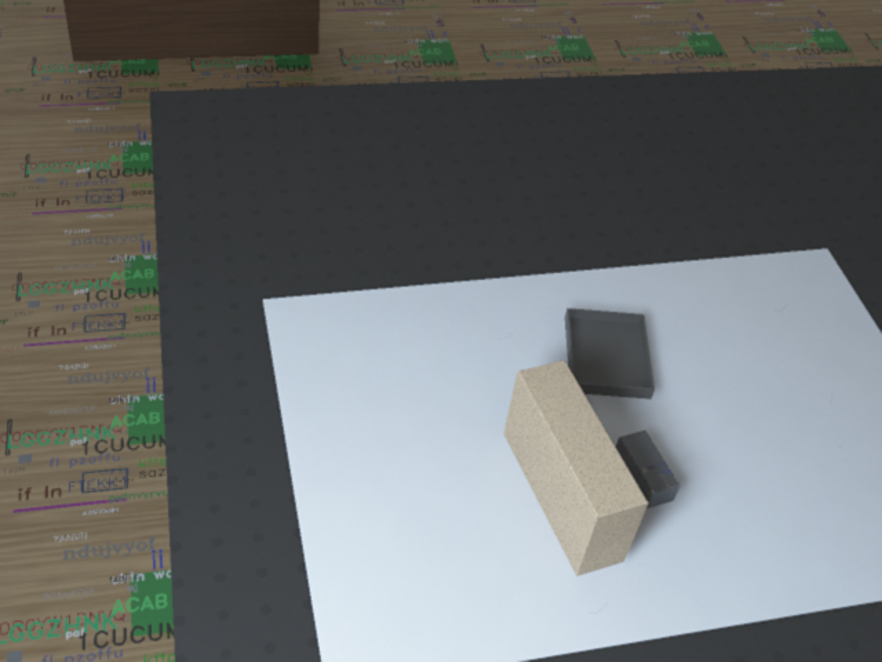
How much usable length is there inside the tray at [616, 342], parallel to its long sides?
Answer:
approx. 8.5 cm
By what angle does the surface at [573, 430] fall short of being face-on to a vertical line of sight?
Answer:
approx. 0°
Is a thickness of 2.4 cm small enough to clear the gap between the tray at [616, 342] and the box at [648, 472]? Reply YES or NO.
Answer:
YES
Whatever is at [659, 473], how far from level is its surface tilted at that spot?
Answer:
approx. 0°
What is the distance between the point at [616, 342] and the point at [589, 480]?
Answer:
approx. 23.1 cm
